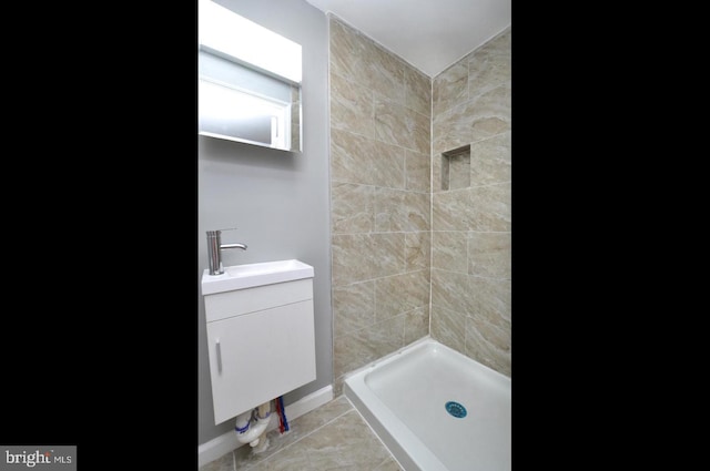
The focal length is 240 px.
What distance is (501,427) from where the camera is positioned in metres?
1.15

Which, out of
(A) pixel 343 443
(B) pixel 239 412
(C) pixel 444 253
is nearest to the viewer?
(B) pixel 239 412

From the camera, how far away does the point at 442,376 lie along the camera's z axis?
1.52 metres

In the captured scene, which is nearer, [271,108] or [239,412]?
[239,412]

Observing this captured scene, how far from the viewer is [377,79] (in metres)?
1.43

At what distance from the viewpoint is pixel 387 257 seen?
4.98 feet

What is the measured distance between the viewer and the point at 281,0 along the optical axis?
1130mm

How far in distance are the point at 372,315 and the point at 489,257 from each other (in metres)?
0.79

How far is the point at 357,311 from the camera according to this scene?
4.56ft

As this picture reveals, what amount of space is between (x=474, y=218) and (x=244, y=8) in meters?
1.60

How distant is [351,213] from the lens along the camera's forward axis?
1.35 meters

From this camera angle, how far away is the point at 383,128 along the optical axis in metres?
1.47

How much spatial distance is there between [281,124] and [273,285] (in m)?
0.73

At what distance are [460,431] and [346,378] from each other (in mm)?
610

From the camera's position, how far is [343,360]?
4.42ft

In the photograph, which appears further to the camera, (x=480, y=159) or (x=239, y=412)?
(x=480, y=159)

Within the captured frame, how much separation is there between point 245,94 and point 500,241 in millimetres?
1506

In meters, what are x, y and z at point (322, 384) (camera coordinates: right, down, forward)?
(-0.18, 0.80, 1.28)

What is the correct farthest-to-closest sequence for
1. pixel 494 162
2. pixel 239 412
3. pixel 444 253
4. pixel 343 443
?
pixel 444 253 → pixel 494 162 → pixel 343 443 → pixel 239 412

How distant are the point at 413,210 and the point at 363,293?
0.67 m

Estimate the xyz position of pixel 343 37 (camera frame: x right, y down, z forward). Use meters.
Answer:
(-0.06, -1.09, 1.30)

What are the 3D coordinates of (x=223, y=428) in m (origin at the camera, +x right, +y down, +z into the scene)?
(-0.56, 0.83, 1.02)
